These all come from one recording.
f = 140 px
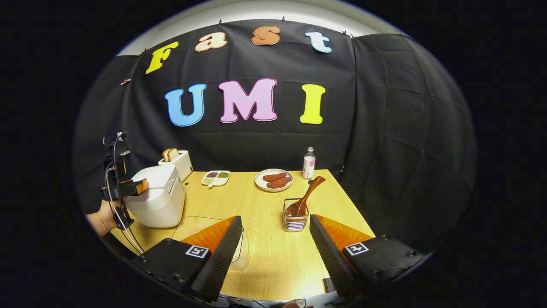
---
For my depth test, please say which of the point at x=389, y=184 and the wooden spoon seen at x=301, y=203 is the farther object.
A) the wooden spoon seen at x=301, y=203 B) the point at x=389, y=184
B
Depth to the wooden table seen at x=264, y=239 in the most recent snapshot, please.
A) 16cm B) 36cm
B
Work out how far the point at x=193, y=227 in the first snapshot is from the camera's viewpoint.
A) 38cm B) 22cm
A
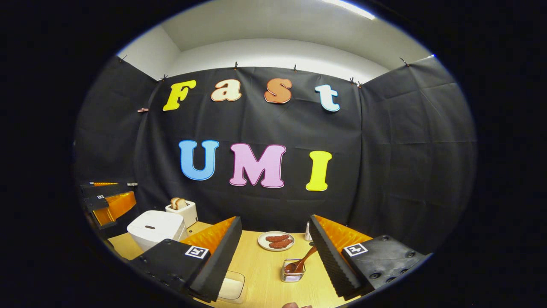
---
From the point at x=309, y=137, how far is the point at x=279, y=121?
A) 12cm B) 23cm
B
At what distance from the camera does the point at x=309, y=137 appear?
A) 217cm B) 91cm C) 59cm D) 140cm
B
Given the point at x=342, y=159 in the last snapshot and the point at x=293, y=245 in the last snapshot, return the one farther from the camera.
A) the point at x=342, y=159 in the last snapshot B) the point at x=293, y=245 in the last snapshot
A
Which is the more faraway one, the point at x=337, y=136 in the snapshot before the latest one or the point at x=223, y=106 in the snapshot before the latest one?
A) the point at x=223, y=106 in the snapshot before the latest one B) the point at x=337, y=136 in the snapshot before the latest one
B
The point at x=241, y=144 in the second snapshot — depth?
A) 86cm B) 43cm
A
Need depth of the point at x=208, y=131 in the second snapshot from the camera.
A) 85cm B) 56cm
A
